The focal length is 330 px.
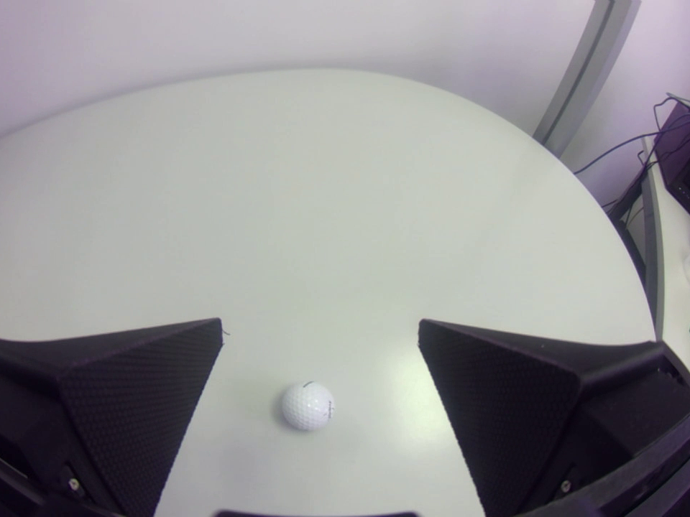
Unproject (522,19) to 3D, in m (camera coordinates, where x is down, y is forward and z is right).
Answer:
(-0.496, 0.481, 0.388)

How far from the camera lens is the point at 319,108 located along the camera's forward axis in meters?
0.482

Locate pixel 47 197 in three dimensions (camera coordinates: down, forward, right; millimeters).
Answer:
(-91, 357, -473)

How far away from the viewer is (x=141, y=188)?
0.378 meters

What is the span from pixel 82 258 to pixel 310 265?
29.5 cm

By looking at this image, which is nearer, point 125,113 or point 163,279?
point 163,279

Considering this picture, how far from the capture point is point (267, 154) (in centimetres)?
42.2

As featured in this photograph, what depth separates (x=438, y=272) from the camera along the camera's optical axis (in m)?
0.352

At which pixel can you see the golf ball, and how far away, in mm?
[307, 406], 237 mm

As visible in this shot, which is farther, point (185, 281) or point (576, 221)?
point (576, 221)

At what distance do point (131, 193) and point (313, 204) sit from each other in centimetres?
25.2

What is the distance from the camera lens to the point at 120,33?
1.284 ft

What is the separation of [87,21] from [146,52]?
154 millimetres

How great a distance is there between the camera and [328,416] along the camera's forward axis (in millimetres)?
241

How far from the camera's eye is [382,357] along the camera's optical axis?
0.989ft

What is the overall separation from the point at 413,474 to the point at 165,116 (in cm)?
60.6

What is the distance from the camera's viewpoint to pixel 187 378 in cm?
8.2

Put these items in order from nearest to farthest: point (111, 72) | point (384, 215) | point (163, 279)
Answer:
point (163, 279)
point (384, 215)
point (111, 72)
